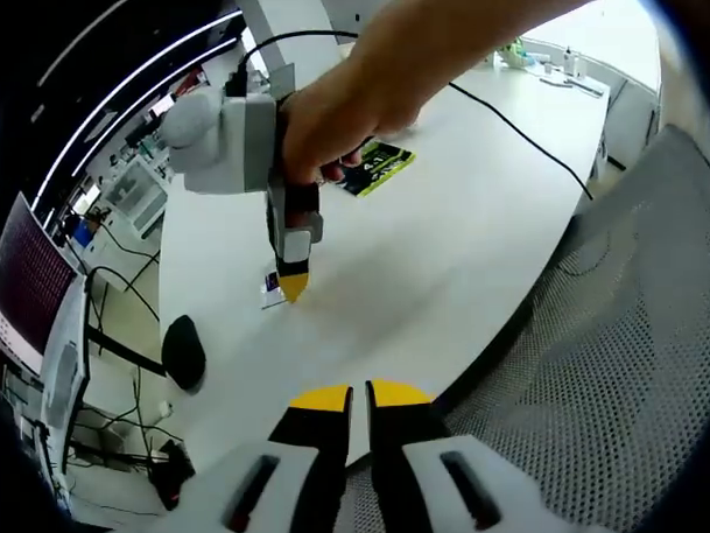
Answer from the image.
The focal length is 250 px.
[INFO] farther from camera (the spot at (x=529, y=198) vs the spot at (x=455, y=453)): the spot at (x=529, y=198)
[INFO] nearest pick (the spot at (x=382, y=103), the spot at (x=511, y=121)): the spot at (x=382, y=103)
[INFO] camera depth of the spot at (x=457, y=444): 5.2cm
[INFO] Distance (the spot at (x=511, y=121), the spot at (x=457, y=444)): 53.8cm
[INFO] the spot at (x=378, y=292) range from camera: 22.8cm
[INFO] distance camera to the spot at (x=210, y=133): 10.5cm
